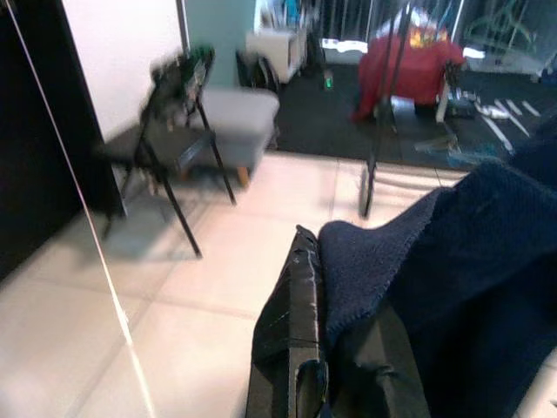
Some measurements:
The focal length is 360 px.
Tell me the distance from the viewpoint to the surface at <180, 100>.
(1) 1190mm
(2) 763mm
1
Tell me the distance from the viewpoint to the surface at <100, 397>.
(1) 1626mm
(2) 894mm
2
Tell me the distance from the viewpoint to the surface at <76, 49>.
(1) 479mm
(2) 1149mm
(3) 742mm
2
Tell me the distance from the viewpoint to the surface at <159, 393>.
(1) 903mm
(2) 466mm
1
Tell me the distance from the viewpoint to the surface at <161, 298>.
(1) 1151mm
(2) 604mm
1
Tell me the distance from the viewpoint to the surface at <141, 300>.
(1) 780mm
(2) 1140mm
2
